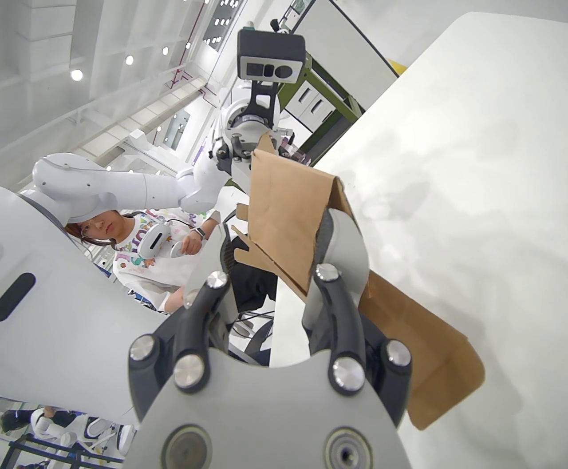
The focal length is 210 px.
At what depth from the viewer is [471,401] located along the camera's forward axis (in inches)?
5.72

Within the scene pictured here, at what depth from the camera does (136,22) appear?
3667mm

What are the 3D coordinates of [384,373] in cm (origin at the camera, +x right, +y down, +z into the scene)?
(3.1, 4.7, 6.0)

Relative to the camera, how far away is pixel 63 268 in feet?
1.009

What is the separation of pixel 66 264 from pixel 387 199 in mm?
524

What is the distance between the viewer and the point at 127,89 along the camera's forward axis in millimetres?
4483

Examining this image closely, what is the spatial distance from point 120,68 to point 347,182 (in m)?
5.732

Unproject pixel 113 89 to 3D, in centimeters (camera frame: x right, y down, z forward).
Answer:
(-351.5, -267.3, 416.9)

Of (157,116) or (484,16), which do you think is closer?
(484,16)

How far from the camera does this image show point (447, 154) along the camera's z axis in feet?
0.887

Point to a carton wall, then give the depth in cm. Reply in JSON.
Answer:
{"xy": [285, 214], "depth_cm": 14.9}

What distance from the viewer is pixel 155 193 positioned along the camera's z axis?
19.43 inches

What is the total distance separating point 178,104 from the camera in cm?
535.1

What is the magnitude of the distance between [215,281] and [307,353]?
311 millimetres

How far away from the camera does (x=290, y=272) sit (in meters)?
0.154

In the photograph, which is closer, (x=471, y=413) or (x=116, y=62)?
(x=471, y=413)

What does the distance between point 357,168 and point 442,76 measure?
0.203 m

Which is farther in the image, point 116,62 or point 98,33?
point 116,62
